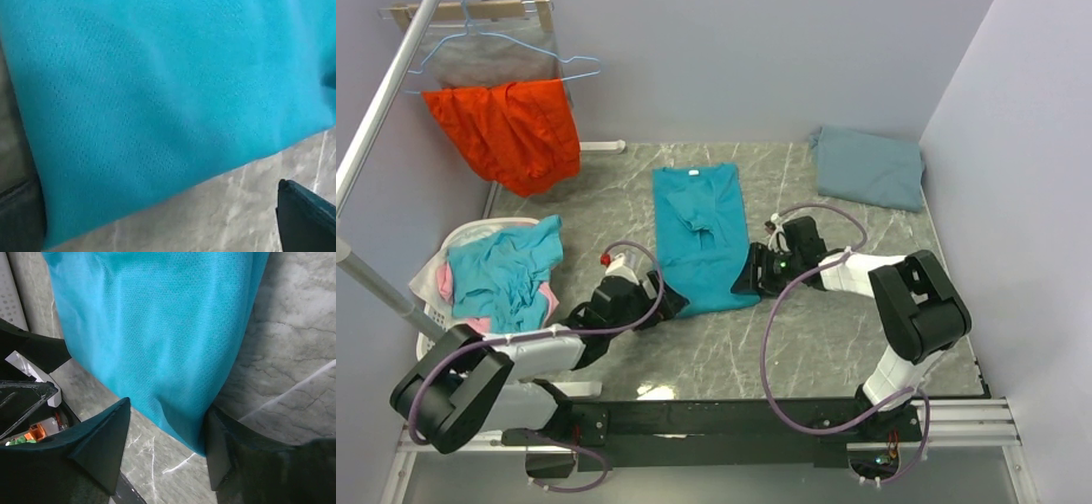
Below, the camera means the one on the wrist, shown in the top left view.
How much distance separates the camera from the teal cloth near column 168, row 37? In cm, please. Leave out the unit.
17.2

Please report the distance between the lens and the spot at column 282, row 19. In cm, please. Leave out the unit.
21.2

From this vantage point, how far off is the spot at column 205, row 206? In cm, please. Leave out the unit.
21.1

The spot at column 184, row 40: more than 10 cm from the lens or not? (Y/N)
Y

